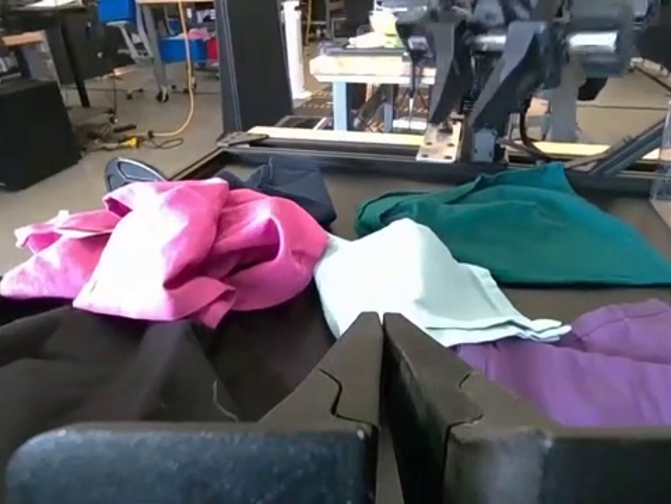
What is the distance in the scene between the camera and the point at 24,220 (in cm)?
275.9

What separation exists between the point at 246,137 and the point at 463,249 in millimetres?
440

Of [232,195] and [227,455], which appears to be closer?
[227,455]

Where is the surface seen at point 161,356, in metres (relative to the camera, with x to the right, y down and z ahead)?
(-0.099, 0.059, 0.258)

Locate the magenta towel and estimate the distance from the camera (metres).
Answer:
(174, 252), 0.309 metres

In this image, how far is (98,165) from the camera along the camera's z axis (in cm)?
352.0

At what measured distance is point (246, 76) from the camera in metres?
3.527

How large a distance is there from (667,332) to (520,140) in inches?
14.55

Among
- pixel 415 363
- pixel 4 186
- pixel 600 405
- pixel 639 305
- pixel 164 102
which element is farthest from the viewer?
pixel 164 102

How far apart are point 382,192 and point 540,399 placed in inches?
13.70

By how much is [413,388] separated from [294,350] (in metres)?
0.257

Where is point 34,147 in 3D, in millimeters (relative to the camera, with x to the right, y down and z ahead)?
(-2157, -746, 3261)

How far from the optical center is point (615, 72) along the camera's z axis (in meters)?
0.310

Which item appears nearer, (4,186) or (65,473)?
(65,473)

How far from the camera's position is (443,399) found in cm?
6.4

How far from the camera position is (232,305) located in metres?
0.348

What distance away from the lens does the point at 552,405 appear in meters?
0.251

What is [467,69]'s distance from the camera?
360mm
